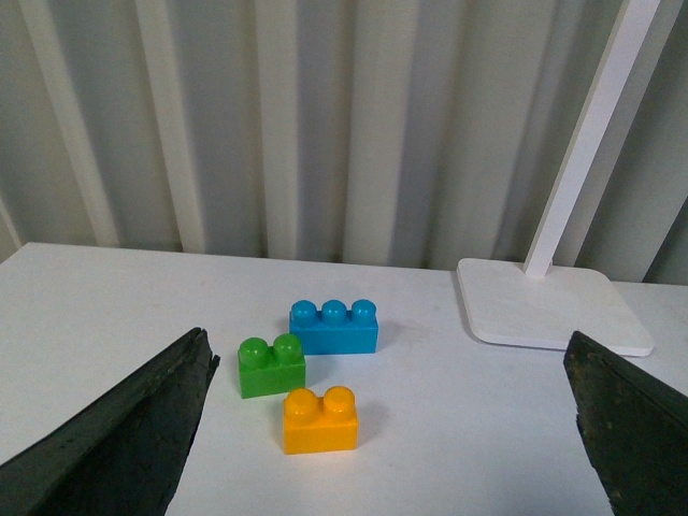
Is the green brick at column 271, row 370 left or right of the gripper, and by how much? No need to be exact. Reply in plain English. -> Roughly 8 centimetres to the left for the green brick at column 271, row 370.
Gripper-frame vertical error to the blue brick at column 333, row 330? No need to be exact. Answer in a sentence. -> The up/down offset of the blue brick at column 333, row 330 from the tool axis, in the gripper's own frame, is 23 centimetres down.
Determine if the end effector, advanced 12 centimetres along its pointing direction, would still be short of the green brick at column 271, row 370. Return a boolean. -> True
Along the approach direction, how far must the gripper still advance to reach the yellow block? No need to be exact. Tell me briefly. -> Roughly 17 centimetres ahead of the tips.
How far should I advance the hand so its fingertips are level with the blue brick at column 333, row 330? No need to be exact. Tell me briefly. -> Still 29 centimetres.
